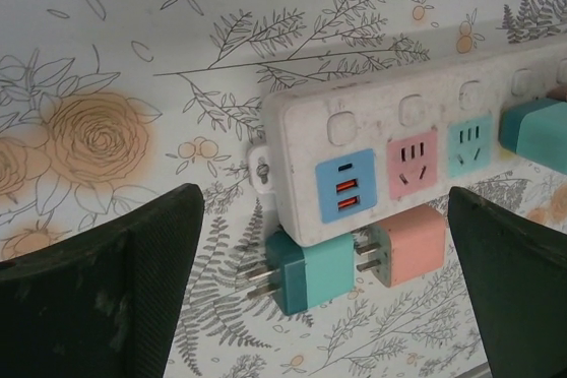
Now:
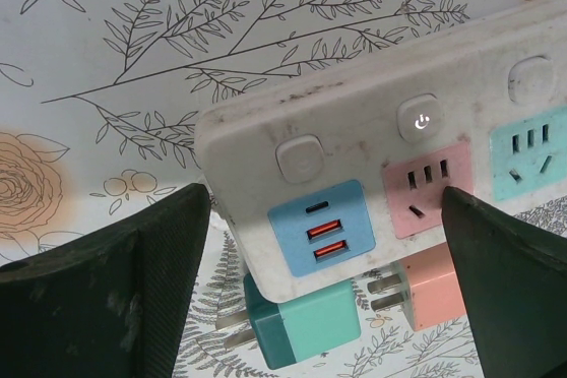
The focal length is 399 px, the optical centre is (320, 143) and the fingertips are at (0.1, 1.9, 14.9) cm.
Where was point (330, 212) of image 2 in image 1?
[352, 172]
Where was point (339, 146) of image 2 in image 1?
[366, 123]
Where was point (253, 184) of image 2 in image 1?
[311, 142]
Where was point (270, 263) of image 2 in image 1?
[309, 208]
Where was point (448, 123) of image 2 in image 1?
[427, 116]
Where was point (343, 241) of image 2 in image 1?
[357, 197]
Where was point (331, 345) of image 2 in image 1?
[333, 295]
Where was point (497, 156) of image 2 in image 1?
[451, 144]
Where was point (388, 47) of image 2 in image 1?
[383, 69]
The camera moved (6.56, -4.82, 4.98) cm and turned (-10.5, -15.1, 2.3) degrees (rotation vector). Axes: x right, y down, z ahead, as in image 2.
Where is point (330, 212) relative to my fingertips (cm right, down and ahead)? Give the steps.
In image 1: (352, 172)
Lens distortion: small
Corrected for the turn = (352, 172) rotated by (10.5, 15.1, -2.3) degrees = (463, 94)
Shift in x = 463 - 330 = 133 px
Pixels from centre = 463 - 320 = 143 px
Depth = (focal length * move right - pixels from centre * move ahead) / shift = (399 * 6.56 - 143 * 4.98) / 133 = (2617.44 - 712.14) / 133 = 1905.3 / 133 = 14.3 cm
Right of the camera = (x - centre x) * depth / focal length = (330 - 320) * 14.3 / 399 = 0.4 cm
Down from the camera = (y - centre y) * depth / focal length = (212 - 143) * 14.3 / 399 = 2.5 cm
Offset = (right, down, depth) - fingertips = (0.4, 2.5, 14.3) - (0.1, 1.9, 14.9) = (0.3, 0.6, -0.6) cm
If I closed now, would that point be between the fingertips? yes
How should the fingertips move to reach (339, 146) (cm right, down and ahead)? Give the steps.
In image 1: (366, 123)
Lens distortion: small
Corrected for the turn = (366, 123) rotated by (10.5, 15.1, -2.3) degrees = (479, 39)
Shift in x = 479 - 339 = 140 px
Pixels from centre = 479 - 320 = 159 px
Depth = (focal length * move right - pixels from centre * move ahead) / shift = (399 * 6.56 - 159 * 4.98) / 140 = (2617.44 - 791.82) / 140 = 1825.62 / 140 = 13.0 cm
Right of the camera = (x - centre x) * depth / focal length = (339 - 320) * 13.0 / 399 = 0.6 cm
Down from the camera = (y - centre y) * depth / focal length = (146 - 143) * 13.0 / 399 = 0.1 cm
Offset = (right, down, depth) - fingertips = (0.6, 0.1, 13.0) - (0.1, 1.9, 14.9) = (0.5, -1.8, -1.9) cm
If I closed now, would that point be between the fingertips? no
